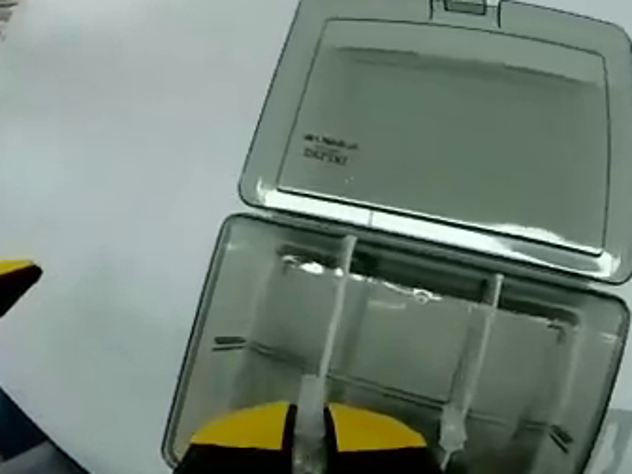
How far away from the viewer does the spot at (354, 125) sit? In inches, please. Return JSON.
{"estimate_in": 6.7}

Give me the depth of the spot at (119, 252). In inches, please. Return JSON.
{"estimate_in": 9.4}

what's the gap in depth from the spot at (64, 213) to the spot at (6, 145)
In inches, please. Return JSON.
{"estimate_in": 2.6}

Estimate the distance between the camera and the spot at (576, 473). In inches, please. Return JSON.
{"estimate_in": 3.9}

